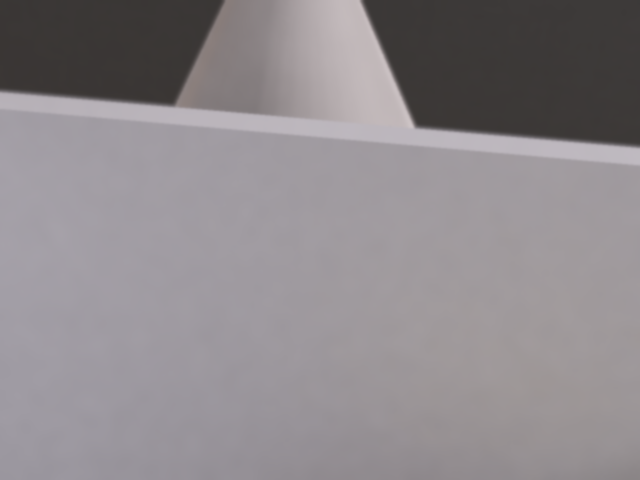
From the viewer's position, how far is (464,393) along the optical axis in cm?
40.5

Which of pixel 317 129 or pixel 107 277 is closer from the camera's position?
pixel 317 129

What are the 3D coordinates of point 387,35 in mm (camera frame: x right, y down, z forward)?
(34, -103, 712)

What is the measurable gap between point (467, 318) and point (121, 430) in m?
0.115

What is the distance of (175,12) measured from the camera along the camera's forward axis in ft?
2.435

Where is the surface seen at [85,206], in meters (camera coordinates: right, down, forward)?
(-0.063, -0.009, 0.381)

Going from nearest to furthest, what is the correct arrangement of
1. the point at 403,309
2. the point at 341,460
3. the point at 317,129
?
the point at 317,129
the point at 403,309
the point at 341,460

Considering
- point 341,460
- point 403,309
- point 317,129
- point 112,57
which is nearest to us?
point 317,129

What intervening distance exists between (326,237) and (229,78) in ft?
0.172

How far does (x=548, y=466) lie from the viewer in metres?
0.418

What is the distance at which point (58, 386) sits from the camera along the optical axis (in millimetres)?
423

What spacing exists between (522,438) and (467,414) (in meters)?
0.018

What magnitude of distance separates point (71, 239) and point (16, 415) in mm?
73

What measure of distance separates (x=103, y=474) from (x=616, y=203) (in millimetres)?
185

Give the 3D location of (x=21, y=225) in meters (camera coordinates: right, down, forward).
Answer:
(-0.082, -0.004, 0.388)

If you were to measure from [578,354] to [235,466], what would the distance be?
4.45 inches

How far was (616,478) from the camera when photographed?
0.418 metres

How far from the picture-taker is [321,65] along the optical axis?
38.3 centimetres

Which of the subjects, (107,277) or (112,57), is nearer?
(107,277)

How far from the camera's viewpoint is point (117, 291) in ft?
1.305

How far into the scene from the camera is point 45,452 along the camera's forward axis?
0.440 metres

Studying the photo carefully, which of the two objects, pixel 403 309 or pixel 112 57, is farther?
pixel 112 57

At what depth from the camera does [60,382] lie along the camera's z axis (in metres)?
0.422
